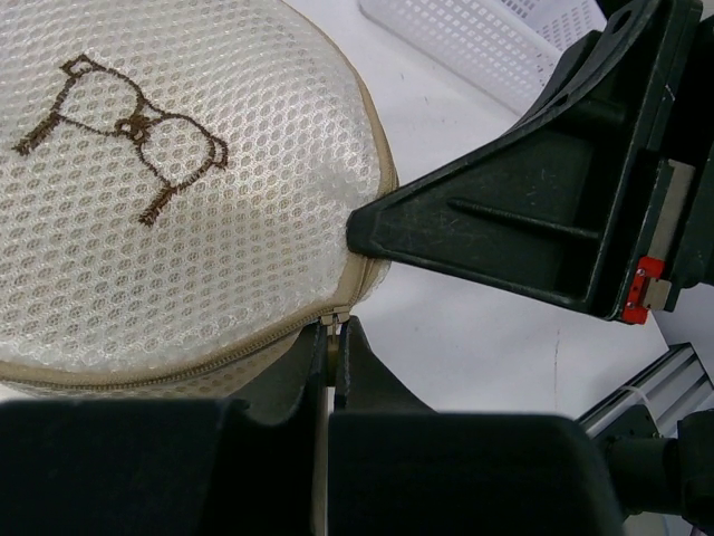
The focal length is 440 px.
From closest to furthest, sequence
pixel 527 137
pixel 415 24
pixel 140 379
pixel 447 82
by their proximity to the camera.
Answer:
pixel 140 379 < pixel 527 137 < pixel 415 24 < pixel 447 82

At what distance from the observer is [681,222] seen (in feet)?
0.418

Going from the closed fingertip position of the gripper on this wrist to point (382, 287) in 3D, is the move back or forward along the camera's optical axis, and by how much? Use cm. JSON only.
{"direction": "forward", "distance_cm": 21.5}

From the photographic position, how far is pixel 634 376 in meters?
0.511

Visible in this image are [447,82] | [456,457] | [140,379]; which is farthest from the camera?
[447,82]

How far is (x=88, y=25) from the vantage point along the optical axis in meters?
0.132

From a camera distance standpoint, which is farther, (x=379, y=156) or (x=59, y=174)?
(x=379, y=156)

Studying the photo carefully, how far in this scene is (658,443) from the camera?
1.250 feet

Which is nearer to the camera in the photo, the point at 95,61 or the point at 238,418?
the point at 238,418

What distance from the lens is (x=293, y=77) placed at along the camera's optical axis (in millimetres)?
150

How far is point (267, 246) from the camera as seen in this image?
0.435ft

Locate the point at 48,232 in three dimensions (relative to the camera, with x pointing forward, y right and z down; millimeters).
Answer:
(117, -83, -10)

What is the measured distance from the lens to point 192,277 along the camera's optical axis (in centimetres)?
12.4

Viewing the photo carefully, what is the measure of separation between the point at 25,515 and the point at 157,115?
0.412ft

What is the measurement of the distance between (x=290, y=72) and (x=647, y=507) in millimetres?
455

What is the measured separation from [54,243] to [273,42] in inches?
3.83

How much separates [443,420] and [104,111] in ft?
0.443

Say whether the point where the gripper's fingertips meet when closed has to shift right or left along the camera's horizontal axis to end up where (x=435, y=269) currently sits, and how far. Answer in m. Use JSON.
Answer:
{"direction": "right", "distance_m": 0.033}

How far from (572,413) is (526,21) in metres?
0.560

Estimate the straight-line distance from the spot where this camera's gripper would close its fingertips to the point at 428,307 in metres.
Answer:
0.244

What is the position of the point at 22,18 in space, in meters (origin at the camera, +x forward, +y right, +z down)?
(0.130, -0.100, -0.076)

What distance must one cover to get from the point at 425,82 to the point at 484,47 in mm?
72

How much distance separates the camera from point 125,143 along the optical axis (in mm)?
125

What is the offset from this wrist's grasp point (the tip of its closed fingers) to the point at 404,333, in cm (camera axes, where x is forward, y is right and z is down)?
(21.0, 4.6, 3.3)

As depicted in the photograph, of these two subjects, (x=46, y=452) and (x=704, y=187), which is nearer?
(x=46, y=452)

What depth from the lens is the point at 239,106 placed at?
14.2 cm

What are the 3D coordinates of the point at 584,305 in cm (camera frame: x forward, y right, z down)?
(13.5, 7.1, 1.1)
